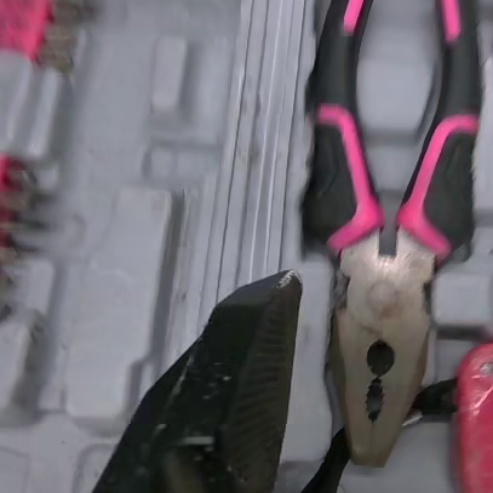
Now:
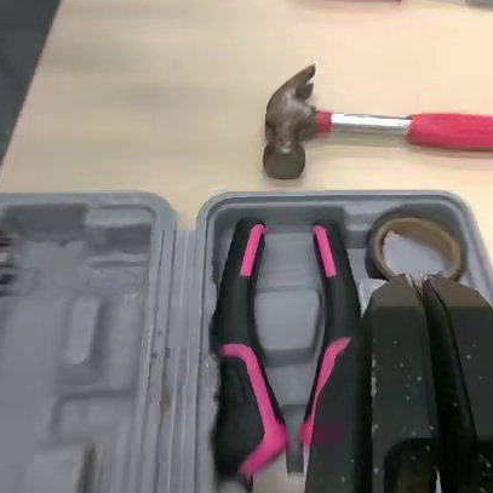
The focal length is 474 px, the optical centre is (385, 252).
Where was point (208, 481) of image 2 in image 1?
[295, 245]
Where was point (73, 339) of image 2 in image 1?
[160, 82]
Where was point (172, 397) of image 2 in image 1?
[261, 156]
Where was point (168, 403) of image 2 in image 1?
[257, 161]
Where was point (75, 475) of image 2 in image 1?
[164, 216]
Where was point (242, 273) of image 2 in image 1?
[344, 30]
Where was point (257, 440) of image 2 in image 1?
[348, 215]
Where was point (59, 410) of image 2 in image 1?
[150, 156]
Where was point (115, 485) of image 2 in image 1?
[202, 232]
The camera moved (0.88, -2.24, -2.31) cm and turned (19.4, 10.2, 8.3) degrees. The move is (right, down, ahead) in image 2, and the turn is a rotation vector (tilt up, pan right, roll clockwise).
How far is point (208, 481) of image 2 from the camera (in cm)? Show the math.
Match in image 1: (295, 245)
Lens distortion: small
Corrected for the turn = (295, 245) rotated by (-19.4, -10.2, -8.3) degrees = (207, 437)
Disparity in y = 437 - 481 = -44 px
Pixels from centre = 437 - 252 = 185 px
Depth = (focal length · move down - pixels from centre · move ahead) / disparity = (474 · (-2.24) - 185 · (-2.31)) / (-44) = (-1061.76 - (-427.35)) / (-44) = -634.41 / (-44) = 14.4 cm
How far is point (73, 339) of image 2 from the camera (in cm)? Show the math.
Match in image 1: (160, 82)
Lens distortion: small
Corrected for the turn = (160, 82) rotated by (-19.4, -10.2, -8.3) degrees = (49, 282)
Disparity in y = 282 - 339 = -57 px
Pixels from centre = 282 - 252 = 30 px
Depth = (focal length · move down - pixels from centre · move ahead) / disparity = (474 · (-2.24) - 30 · (-2.31)) / (-57) = (-1061.76 - (-69.3)) / (-57) = -992.46 / (-57) = 17.4 cm
